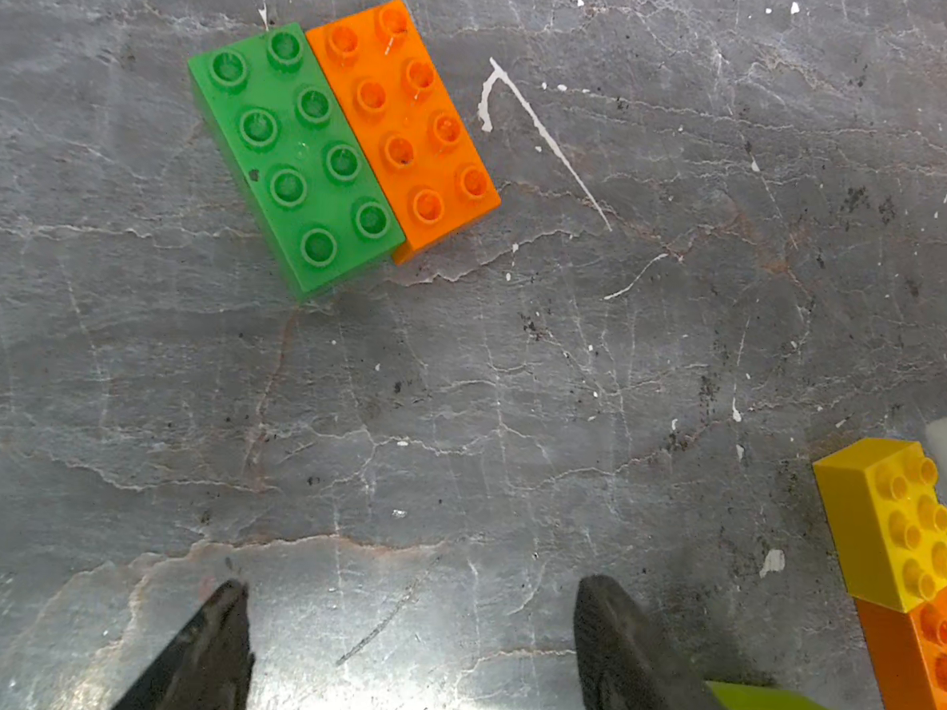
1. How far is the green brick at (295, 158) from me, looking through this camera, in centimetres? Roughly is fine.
14
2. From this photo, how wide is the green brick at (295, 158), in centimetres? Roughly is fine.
3
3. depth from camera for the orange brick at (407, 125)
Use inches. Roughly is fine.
6
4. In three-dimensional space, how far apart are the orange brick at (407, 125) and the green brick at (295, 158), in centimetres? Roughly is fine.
3
